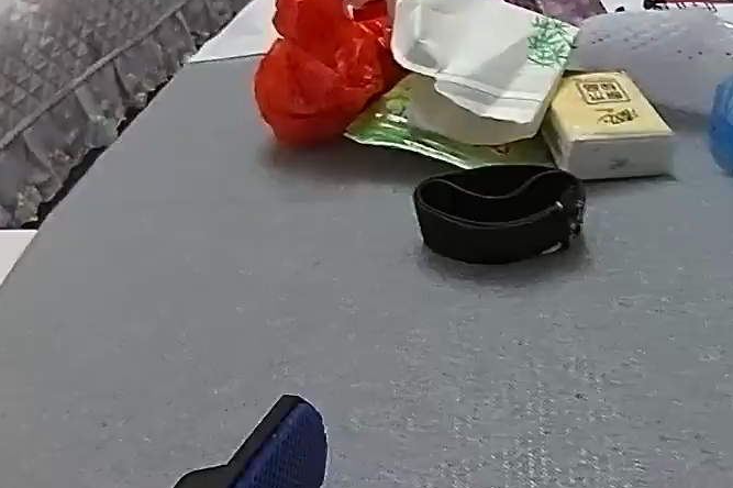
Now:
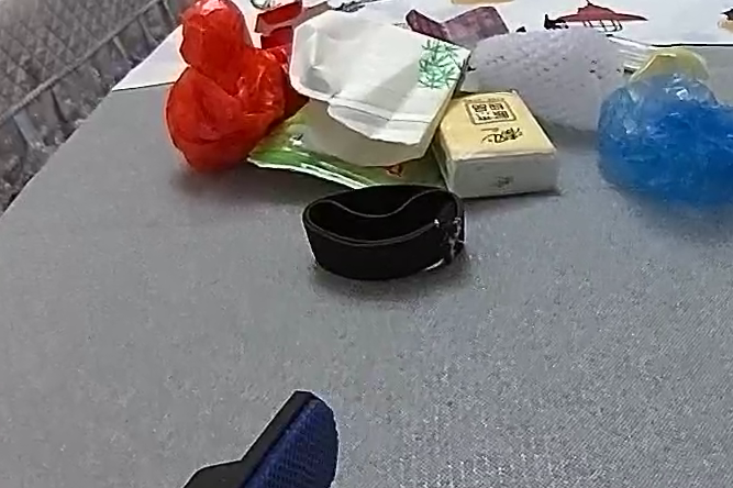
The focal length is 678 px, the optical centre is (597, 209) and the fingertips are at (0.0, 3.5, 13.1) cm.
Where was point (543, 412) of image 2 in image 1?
[678, 405]
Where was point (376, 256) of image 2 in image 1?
[495, 239]
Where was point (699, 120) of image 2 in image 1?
out of view
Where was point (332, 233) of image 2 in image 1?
[446, 214]
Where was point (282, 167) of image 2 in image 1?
[384, 144]
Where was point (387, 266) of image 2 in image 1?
[503, 249]
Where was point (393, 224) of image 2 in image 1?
[514, 206]
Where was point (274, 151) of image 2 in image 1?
[374, 127]
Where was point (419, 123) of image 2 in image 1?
[530, 102]
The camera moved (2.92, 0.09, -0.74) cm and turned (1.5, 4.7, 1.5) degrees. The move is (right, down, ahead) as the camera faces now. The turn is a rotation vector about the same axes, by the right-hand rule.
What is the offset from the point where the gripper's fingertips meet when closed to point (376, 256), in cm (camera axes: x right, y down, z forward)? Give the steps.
Same point in image 1: (495, 239)
Lens distortion: too large to triangulate
Estimated depth ≈ 26.8 cm
Right of the camera ≈ -9.1 cm
Down from the camera ≈ 2.0 cm
From the fingertips = (right, down, depth) - fingertips = (-9.1, 2.0, 26.8) - (0.0, 3.5, 13.1) = (-9.1, -1.5, 13.7) cm
If I closed now, would that point be between the fingertips? no
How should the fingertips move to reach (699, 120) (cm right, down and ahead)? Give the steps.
Same point in image 1: out of view, so can't triangulate
Estimated depth ≈ 30.6 cm
Right of the camera = (x - centre x) · depth / focal length = (699 - 597) · 30.6 / 678 = 4.6 cm
Down from the camera = (y - centre y) · depth / focal length = (120 - 209) · 30.6 / 678 = -4.0 cm
From the fingertips = (right, down, depth) - fingertips = (4.6, -4.0, 30.6) - (0.0, 3.5, 13.1) = (4.6, -7.5, 17.5) cm
If I closed now, would that point be between the fingertips? no
